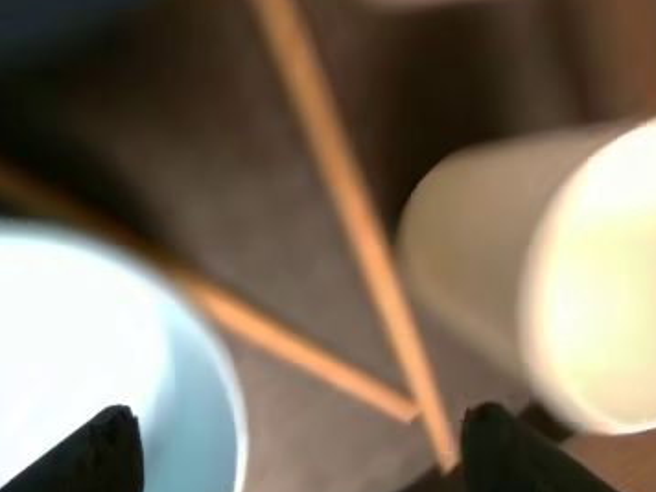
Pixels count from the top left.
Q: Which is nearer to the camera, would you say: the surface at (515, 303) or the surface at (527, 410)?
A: The surface at (515, 303) is closer.
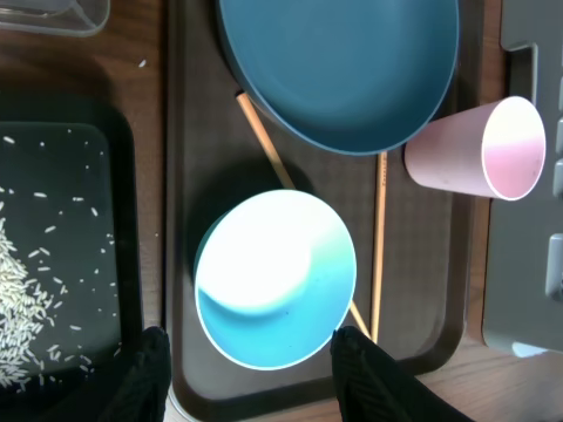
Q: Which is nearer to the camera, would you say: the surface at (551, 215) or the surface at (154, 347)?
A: The surface at (154, 347) is closer.
